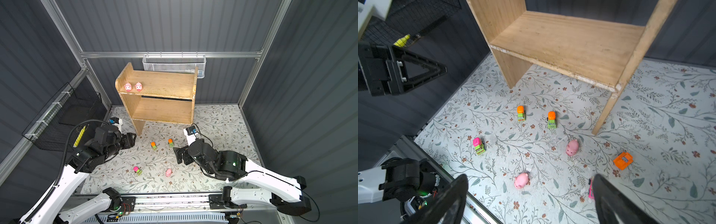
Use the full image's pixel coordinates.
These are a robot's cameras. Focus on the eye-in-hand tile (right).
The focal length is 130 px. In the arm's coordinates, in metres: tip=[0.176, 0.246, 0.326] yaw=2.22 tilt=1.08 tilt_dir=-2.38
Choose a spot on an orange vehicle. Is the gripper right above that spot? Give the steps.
Orange vehicle: pixel (623, 160)
Going straight down, the gripper lands at: (553, 195)
Error right in the image ≈ 0.194 m
Error up in the image ≈ 0.069 m
Image right, in the arm's axes = (cos(yaw), sin(yaw)) = (cos(2.22), sin(2.22)) = (-0.605, 0.797)
Image up, in the arm's axes = (-sin(yaw), cos(yaw)) = (-0.797, -0.605)
Move = error right × image right + error up × image up = 0.194 × (-0.605, 0.797) + 0.069 × (-0.797, -0.605) = (-0.172, 0.113) m
Goal = tip + move = (0.176, 0.246) + (-0.172, 0.113) = (0.004, 0.359) m
Length of the move = √((-0.172)² + 0.113²) = 0.206 m
Lined up (within 0.02 m)? 0.206 ≥ 0.02, so no
